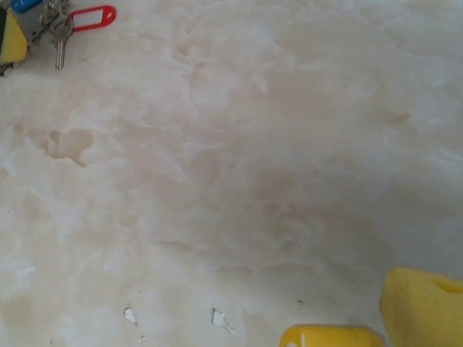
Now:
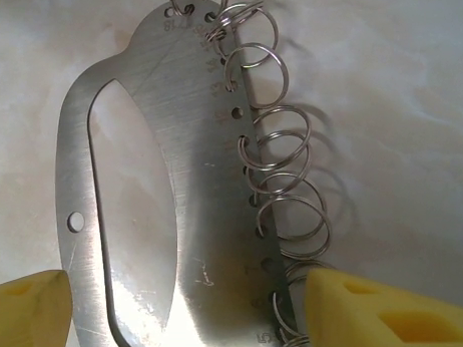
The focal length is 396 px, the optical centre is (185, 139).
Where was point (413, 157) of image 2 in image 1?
[145, 143]
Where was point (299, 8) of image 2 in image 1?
[95, 97]
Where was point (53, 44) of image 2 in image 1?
out of view
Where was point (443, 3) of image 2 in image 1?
[149, 82]
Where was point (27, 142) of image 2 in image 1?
out of view
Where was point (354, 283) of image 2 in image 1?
on the gripper
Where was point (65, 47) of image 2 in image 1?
out of view
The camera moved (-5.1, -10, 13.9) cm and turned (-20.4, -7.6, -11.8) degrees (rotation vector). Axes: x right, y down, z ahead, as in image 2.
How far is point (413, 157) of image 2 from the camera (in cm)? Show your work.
In image 1: (145, 143)
Lens distortion: small
Without the rotation = (145, 143) rotated by (20.4, 7.6, 11.8) degrees = (212, -6)
Parallax in x = 212 − 413 = -201 px
Pixels from centre = 212 − 185 = 27 px
Depth = (focal length × move right − pixels from centre × move ahead) ÷ parallax = (396 × (-5.1) − 27 × 13.9) ÷ (-201) = (-2019.6 − 375.3) ÷ (-201) = -2394.9 ÷ (-201) = 11.9 cm
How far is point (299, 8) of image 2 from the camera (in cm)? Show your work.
In image 1: (95, 97)
Lens distortion: small
Without the rotation = (95, 97) rotated by (20.4, 7.6, 11.8) degrees = (169, -69)
Parallax in x = 169 − 299 = -130 px
Pixels from centre = 169 − 185 = -16 px
Depth = (focal length × move right − pixels from centre × move ahead) ÷ parallax = (396 × (-5.1) − (-16) × 13.9) ÷ (-130) = (-2019.6 − (-222.4)) ÷ (-130) = -1797.2 ÷ (-130) = 13.8 cm
